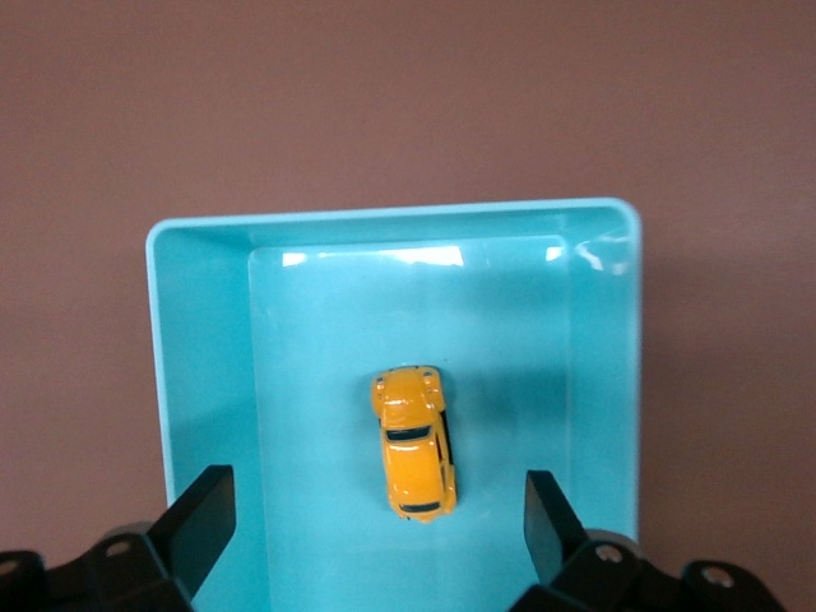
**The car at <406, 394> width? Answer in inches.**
Roughly 1.7 inches.

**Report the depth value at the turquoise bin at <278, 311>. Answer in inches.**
Maybe 13.7 inches.

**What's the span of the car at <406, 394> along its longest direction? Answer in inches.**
Estimated 4.0 inches.

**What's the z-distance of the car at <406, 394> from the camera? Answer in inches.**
The car at <406, 394> sits about 12.6 inches away.

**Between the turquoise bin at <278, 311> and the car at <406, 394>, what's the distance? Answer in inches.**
About 4.3 inches apart.

